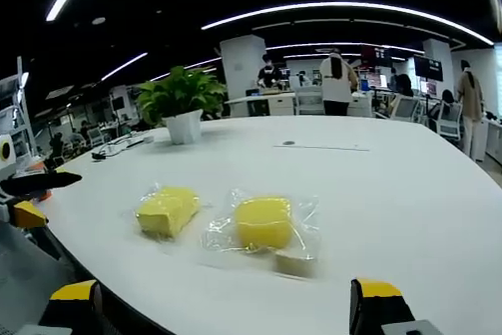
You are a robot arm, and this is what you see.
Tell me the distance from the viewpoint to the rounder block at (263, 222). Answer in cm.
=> approximately 24.3 cm
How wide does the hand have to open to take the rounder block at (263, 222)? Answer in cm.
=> approximately 6.7 cm
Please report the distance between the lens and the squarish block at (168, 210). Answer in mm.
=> approximately 307 mm
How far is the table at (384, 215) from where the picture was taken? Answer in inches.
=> approximately 10.0 in
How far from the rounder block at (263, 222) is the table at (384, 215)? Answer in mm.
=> approximately 200 mm
